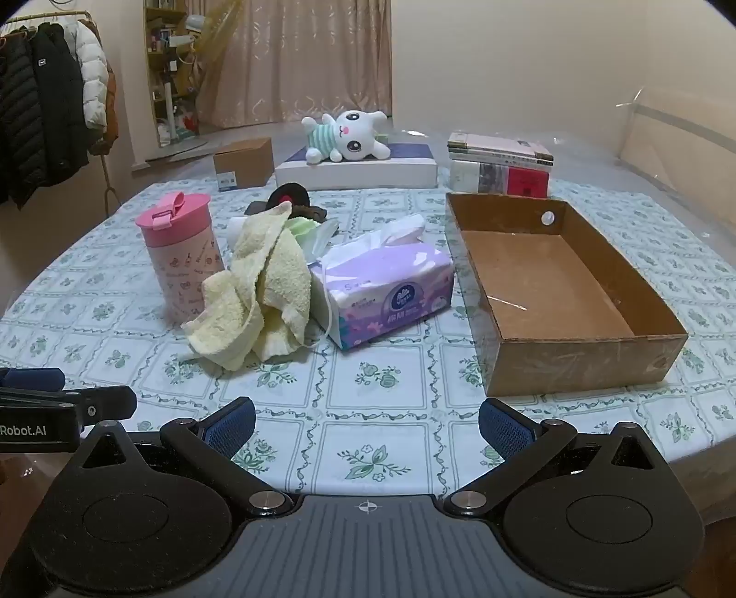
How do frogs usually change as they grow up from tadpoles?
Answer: They grow legs, lose their tails and develop lungs for breathing air.
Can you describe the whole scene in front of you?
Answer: My gripper is facing a surface covered with a pale, floral-patterned cloth that holds a pink tumbler, a yellowish towel, a purple tissue pack and an open cardboard box. Further back are a white plush toy resting on a box, a small brown carton and a stack of boxes. Jackets hang on a rack at the left, and a pinkish curtain hangs at the back.
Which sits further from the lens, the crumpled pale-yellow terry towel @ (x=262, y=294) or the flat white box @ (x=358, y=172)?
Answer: flat white box
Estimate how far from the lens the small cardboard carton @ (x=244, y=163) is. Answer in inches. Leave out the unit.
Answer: 28.8
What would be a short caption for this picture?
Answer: Robot gripper facing a cluttered floral-covered surface
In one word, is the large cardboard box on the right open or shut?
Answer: Open
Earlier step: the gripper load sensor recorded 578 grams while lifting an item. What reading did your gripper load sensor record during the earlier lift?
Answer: It recorded 578 grams.
